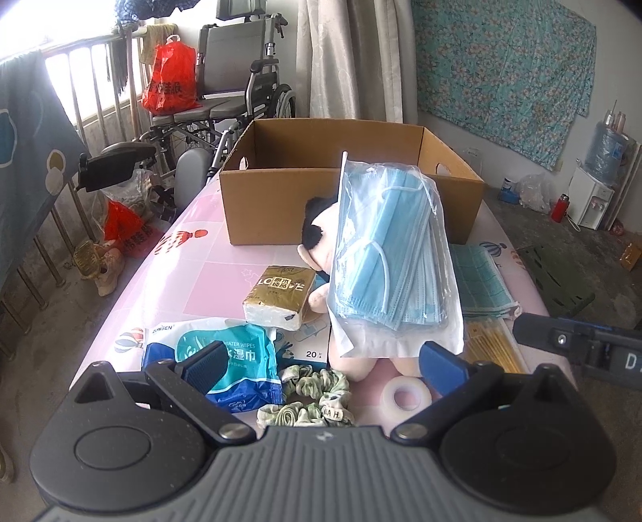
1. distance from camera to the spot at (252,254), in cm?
43.9
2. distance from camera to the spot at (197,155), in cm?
92.9
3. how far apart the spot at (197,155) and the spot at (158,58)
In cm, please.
91.1
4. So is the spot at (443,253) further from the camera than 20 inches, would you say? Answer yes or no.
no
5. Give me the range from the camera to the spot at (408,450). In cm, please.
5.3
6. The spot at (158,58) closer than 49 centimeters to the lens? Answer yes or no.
no
